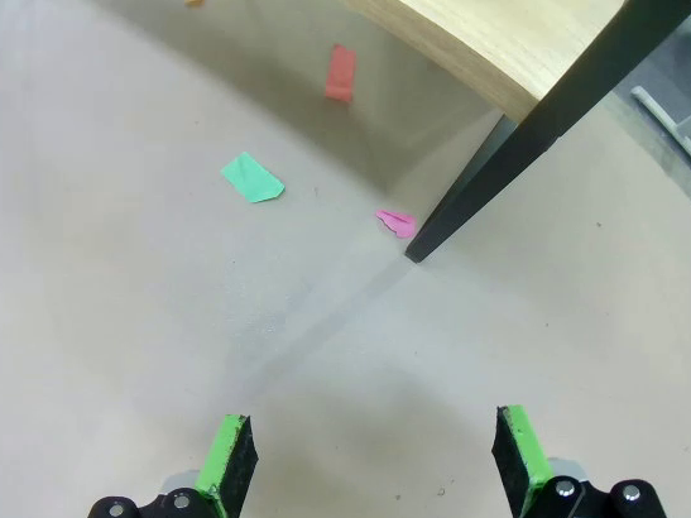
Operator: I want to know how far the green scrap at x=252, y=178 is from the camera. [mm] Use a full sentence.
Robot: The camera sees the green scrap at x=252, y=178 at a depth of 270 mm.
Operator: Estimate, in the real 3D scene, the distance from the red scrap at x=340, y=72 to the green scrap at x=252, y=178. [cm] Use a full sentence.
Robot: The red scrap at x=340, y=72 and the green scrap at x=252, y=178 sit about 9.8 cm from each other.
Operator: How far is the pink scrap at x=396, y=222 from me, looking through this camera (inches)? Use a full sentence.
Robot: Looking through the camera, the pink scrap at x=396, y=222 is about 10.7 in away.
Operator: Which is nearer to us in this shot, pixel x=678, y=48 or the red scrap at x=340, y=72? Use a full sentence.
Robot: In the comparison between pixel x=678, y=48 and the red scrap at x=340, y=72, the closer to the camera is the red scrap at x=340, y=72.
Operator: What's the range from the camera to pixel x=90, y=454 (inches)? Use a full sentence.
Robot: From the viewpoint of this photo, pixel x=90, y=454 is 8.9 in away.
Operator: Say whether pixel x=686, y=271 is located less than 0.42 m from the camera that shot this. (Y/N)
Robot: Y
